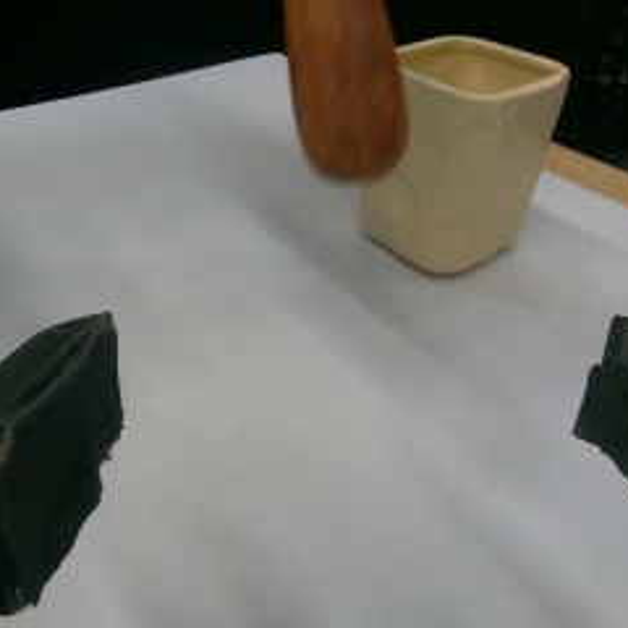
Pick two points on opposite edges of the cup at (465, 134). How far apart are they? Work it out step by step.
Real size ≈ 13.7 cm
Endpoints: (431, 273), (489, 42)
Size in the image = √((489 - 431)² + (273 - 42)²) = 238 px
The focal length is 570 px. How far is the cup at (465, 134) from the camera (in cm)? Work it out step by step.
Depth = focal length · real size / size in the image = 570 · 13.7 / 238 = 32.8 cm
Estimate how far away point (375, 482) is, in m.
0.233
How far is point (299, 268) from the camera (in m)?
0.344
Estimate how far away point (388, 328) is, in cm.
30.5
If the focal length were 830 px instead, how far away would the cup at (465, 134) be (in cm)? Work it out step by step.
Depth = focal length · real size / size in the image = 830 · 13.7 / 238 = 47.8 cm
